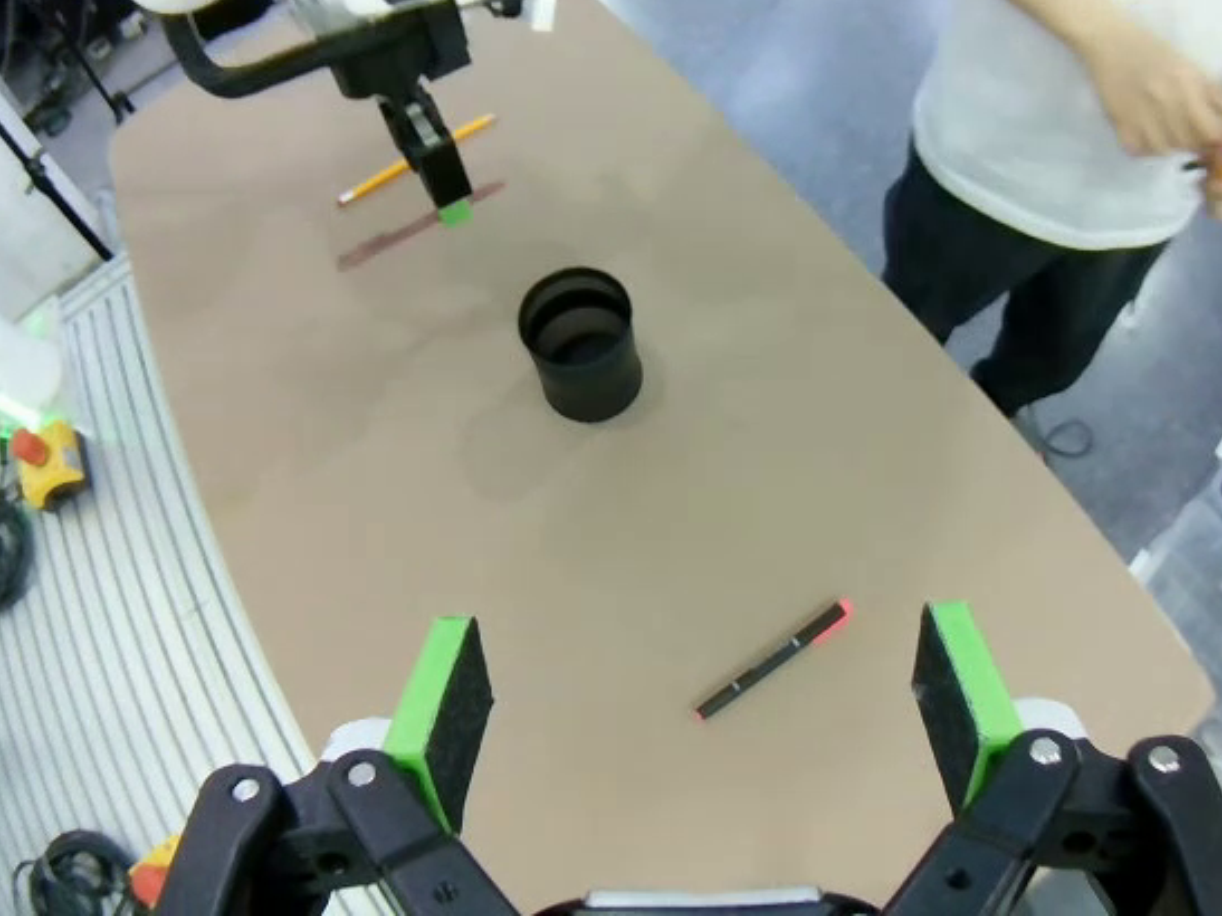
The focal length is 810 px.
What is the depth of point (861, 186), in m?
1.902
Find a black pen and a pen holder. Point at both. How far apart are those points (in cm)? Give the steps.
Black pen: at (838, 613), depth ≈ 56.2 cm
Pen holder: at (577, 313), depth ≈ 60.8 cm
Offset in the image plane ≈ 29.0 cm
Depth offset = 60.8 - 56.2 = 4.6 cm
Total distance = sqrt(offset in the image plane^2 + depth offset^2) = sqrt(29.0^2 + 4.6^2) = 29.4 cm
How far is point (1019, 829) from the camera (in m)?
0.079
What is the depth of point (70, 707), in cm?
66.1
